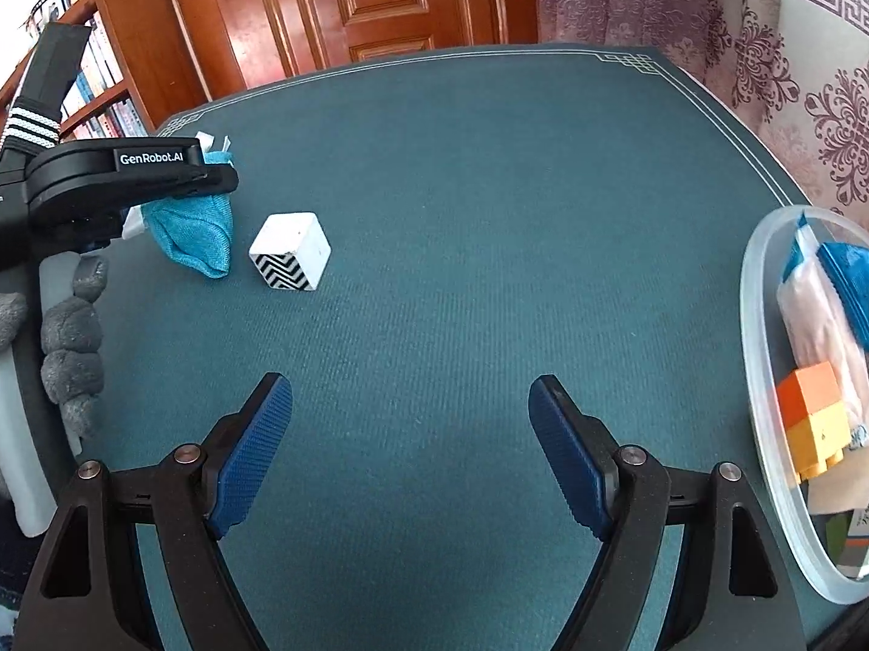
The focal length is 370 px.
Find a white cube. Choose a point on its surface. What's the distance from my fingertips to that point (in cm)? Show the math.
Where the fingertips would meet: at (412, 379), depth ≈ 12.9 cm
White cube: at (291, 250), depth ≈ 17.6 cm
Forward = object depth − fingertip depth = 17.6 − 12.9 = 4.7 cm
Right of the fingertips ≈ -5.9 cm
Down from the fingertips ≈ -4.9 cm
Straight-line distance = √(forward² + right² + down²) = √(4.7² + (-5.9)² + (-4.9)²) = 9.0 cm
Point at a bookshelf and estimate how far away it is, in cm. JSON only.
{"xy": [159, 83], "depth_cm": 63.6}
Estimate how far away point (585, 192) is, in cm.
20.9
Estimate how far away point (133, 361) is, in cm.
18.5
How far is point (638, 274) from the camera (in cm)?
16.5
